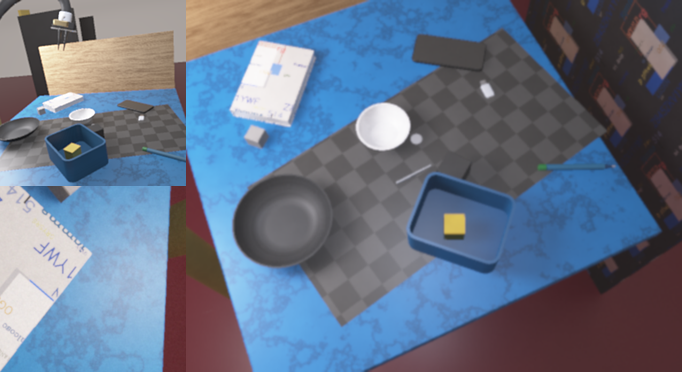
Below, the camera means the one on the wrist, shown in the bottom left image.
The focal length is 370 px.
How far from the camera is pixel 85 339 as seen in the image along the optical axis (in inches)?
15.75

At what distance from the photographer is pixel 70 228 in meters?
0.403

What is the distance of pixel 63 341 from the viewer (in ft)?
1.278

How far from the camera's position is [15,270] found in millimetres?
353

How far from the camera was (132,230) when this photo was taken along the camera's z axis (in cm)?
43.3
